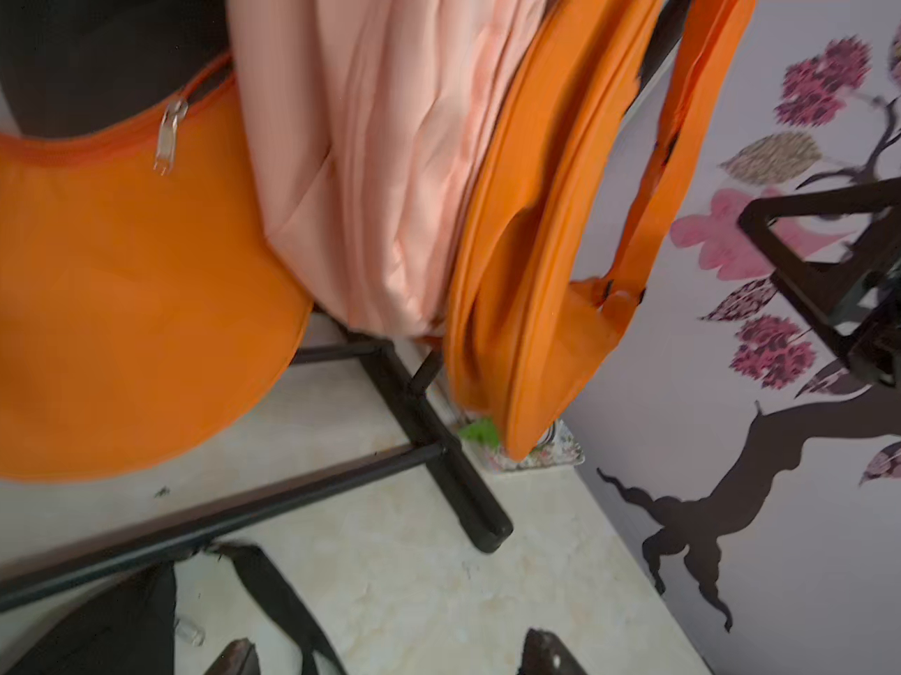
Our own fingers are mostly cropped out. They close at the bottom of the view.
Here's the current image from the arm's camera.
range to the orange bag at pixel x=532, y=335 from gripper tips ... 14.9 centimeters
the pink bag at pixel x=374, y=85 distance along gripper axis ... 11.4 centimeters
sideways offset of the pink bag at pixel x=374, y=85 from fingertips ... 0.4 centimeters left
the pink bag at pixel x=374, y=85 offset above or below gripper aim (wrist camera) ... 10.5 centimeters up
